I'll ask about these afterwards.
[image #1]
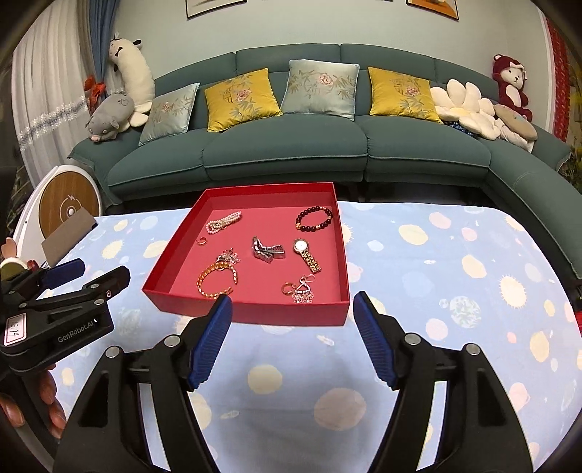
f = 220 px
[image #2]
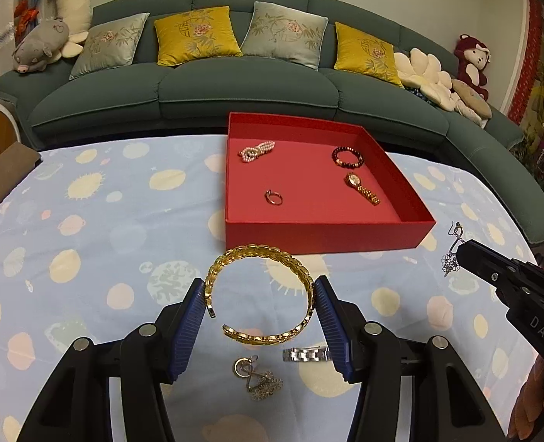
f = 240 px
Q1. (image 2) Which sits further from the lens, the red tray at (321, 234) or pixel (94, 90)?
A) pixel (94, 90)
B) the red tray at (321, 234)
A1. A

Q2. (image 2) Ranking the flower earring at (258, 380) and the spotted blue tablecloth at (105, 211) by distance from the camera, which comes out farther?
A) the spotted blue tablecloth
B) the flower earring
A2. A

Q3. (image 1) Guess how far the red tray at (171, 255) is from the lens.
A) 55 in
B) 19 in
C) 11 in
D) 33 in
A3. C

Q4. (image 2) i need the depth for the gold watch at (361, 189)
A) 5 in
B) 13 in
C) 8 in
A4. B

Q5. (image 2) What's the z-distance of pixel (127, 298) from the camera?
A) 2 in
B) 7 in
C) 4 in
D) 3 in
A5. B

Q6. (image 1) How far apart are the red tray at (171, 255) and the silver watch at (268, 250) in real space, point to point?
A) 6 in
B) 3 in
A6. A

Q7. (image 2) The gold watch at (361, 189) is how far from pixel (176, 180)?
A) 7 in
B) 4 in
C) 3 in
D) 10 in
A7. D

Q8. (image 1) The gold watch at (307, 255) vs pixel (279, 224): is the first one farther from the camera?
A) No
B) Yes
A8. A

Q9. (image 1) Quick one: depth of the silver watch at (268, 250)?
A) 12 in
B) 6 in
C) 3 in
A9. A

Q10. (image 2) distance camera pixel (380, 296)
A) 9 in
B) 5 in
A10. A

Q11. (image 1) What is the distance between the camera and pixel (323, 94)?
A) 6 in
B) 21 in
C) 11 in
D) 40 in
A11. D

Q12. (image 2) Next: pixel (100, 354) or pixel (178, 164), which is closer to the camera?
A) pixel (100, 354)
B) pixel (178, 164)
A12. A

